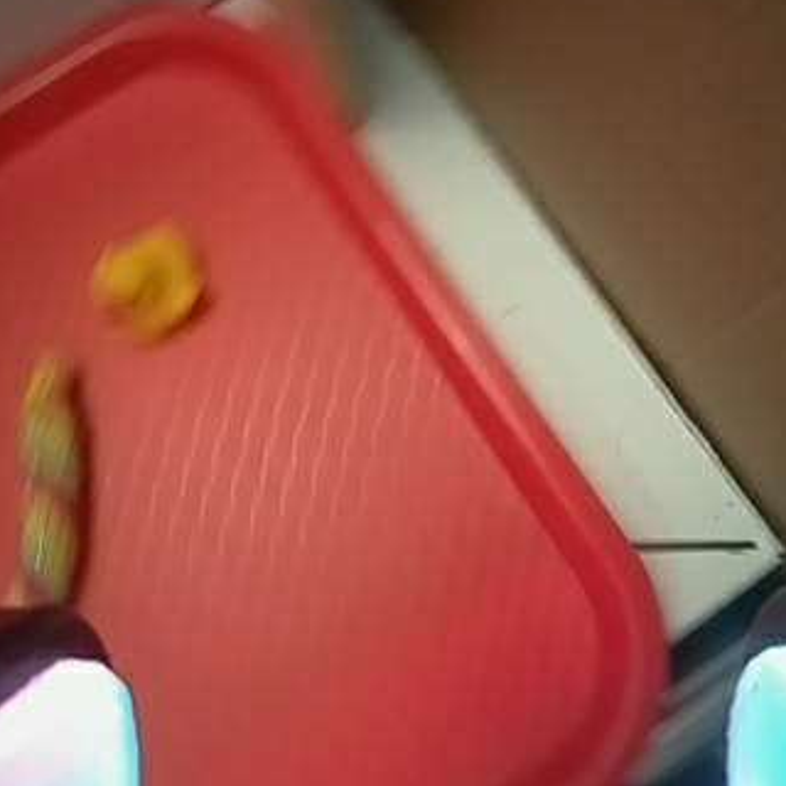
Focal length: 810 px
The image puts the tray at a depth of 256 mm.
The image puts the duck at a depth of 269 mm.
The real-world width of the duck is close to 36 mm.
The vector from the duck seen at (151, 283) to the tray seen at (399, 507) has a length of 111 mm.
